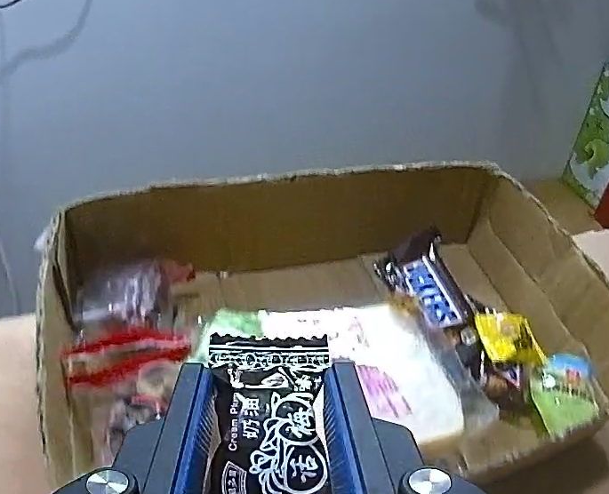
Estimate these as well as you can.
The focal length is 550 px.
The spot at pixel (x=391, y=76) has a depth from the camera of 0.702 m.
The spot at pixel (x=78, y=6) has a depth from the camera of 0.521 m.
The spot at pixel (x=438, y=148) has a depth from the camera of 0.810 m.
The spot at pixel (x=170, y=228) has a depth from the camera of 0.274 m.
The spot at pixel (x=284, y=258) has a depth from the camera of 0.311 m.
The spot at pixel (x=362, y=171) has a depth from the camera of 0.295 m.
